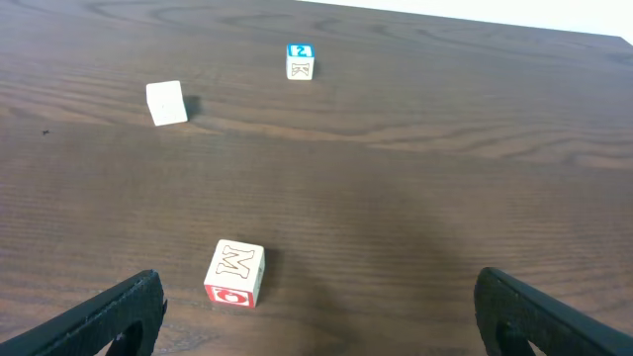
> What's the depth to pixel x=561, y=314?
Roughly 67 mm from the viewpoint.
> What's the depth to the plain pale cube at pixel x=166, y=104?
Roughly 300 mm from the viewpoint.
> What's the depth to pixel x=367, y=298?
Roughly 220 mm from the viewpoint.
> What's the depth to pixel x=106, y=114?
Roughly 310 mm from the viewpoint.
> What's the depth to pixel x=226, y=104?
Roughly 338 mm from the viewpoint.
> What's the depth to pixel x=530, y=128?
Roughly 365 mm from the viewpoint.
